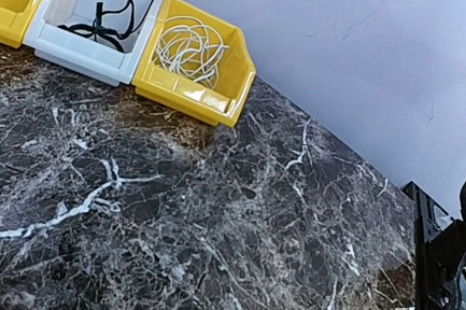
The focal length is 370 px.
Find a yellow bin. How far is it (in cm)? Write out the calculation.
Pixel: (217, 106)
Opposite edges: (149, 42), (251, 85)
Span in the image = √((251 - 149)² + (85 - 42)²) = 111 px
Actual span ≈ 11.8 cm
Distance = focal length × actual span / span in the image = 370 × 11.8 / 111 = 39.3 cm
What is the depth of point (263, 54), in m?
0.673
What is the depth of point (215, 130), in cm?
42.5
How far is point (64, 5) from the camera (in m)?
0.397
